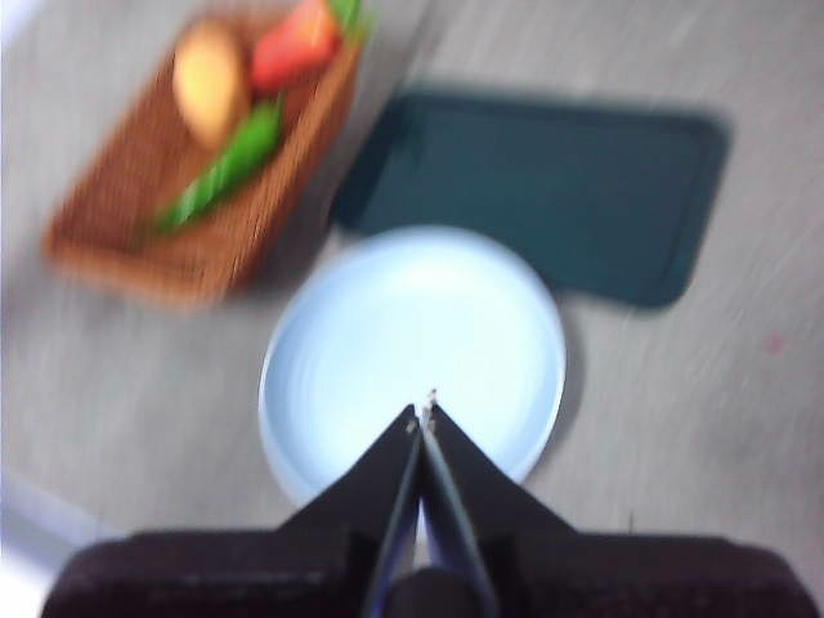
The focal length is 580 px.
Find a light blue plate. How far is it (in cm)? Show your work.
Pixel: (428, 308)
Edges: (262, 375), (563, 343)
Apparent size = √((563 - 262)² + (375 - 343)²) = 303 px
True size ≈ 20.3 cm
Depth = focal length · true size / apparent size = 580 · 20.3 / 303 = 38.9 cm
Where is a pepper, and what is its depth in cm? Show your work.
Pixel: (255, 138)
Edges: (170, 232), (281, 111)
Apparent size = √((281 - 170)² + (232 - 111)²) = 164 px
True size ≈ 14.2 cm
Depth = focal length · true size / apparent size = 580 · 14.2 / 164 = 50.2 cm
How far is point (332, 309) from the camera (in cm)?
41.9
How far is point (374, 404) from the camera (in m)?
0.39
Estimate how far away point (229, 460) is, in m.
0.40
